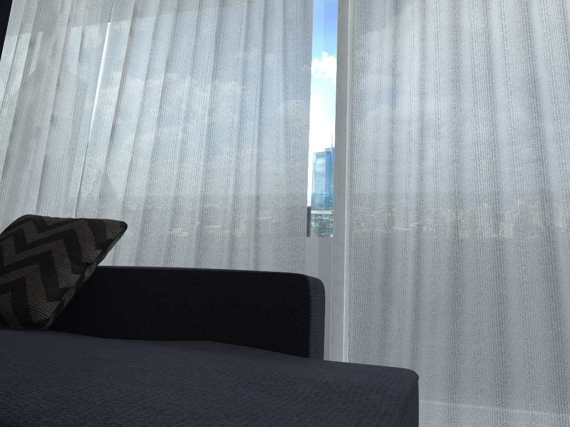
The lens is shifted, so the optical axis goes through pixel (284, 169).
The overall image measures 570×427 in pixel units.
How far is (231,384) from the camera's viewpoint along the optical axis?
0.67 meters

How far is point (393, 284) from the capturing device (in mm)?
1732

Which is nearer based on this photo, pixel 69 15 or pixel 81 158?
pixel 81 158

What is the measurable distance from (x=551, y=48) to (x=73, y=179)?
2.14 meters

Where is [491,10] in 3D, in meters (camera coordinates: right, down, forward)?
(0.81, -0.63, 1.93)

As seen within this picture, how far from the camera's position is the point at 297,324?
1.21 meters

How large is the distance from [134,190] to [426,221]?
129cm

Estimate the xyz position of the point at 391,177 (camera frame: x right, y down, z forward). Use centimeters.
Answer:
(39, 3, 181)

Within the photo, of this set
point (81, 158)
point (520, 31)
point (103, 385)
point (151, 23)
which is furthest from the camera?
point (151, 23)

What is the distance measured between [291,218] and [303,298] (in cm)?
76

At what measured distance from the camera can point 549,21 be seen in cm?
188

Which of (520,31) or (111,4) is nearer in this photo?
(520,31)

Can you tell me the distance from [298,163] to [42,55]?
1614 millimetres

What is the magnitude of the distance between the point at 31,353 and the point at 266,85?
1593mm

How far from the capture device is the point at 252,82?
7.33 feet

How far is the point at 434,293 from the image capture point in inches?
68.2

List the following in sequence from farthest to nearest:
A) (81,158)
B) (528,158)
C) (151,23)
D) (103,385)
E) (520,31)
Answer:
(151,23)
(81,158)
(520,31)
(528,158)
(103,385)

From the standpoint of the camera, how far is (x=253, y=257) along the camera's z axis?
1956 millimetres

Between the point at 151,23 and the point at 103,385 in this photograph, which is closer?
the point at 103,385

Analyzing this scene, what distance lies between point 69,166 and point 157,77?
60 centimetres

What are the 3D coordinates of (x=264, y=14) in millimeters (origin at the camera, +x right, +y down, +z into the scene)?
(-95, -710, 2243)

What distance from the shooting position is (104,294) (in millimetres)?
1389

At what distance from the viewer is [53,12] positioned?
2.74m
